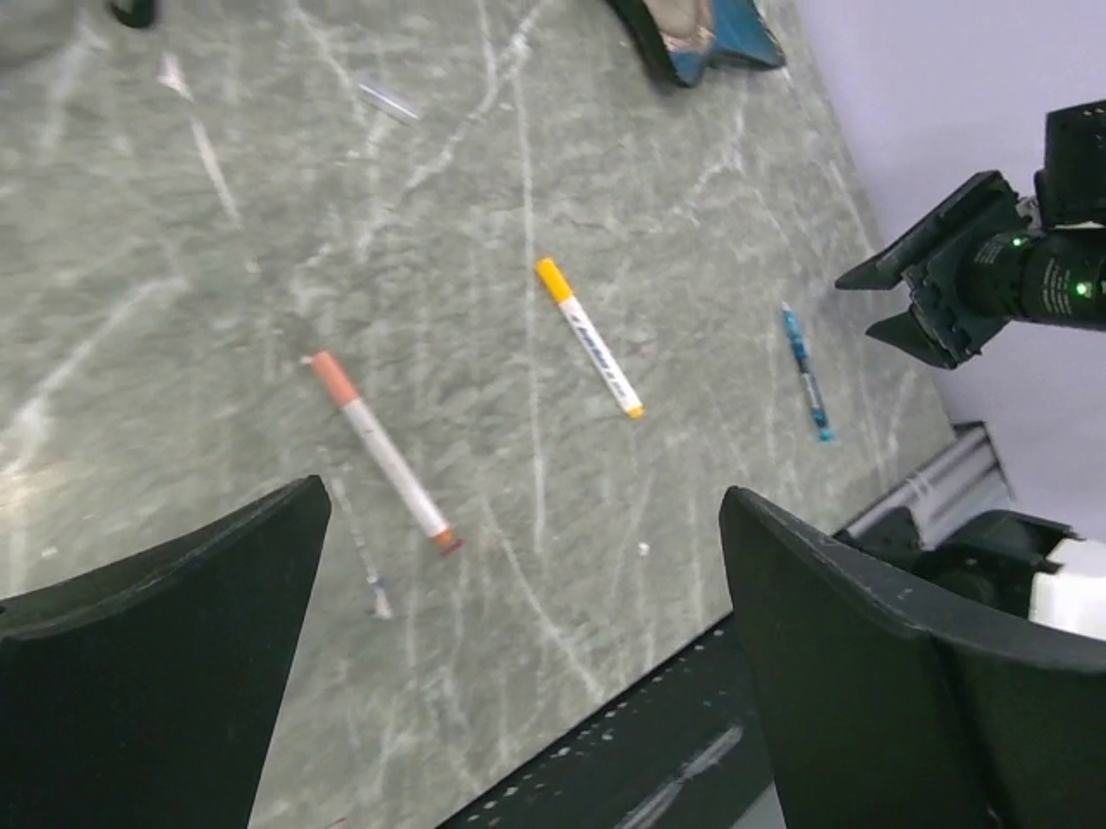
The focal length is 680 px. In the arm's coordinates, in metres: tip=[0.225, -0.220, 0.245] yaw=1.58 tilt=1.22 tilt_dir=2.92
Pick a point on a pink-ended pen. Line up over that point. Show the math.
Pink-ended pen: pixel (343, 392)
Where the gripper would land: (296, 554)
Error right in the picture ≈ 0.013 m
Error up in the picture ≈ 0.085 m
Picture right, in the arm's axes = (cos(yaw), sin(yaw)) = (cos(1.58), sin(1.58)) = (-0.009, 1.000)
Picture up, in the arm's axes = (-sin(yaw), cos(yaw)) = (-1.000, -0.009)
Move = error right * picture right + error up * picture up = 0.013 * (-0.009, 1.000) + 0.085 * (-1.000, -0.009) = (-0.085, 0.012) m
New position = tip + move = (0.225, -0.220) + (-0.085, 0.012) = (0.140, -0.208) m
Length of the move = sqrt((-0.085)^2 + 0.012^2) = 0.086 m
Already lined up (within 0.02 m)? 0.086 >= 0.02, so no
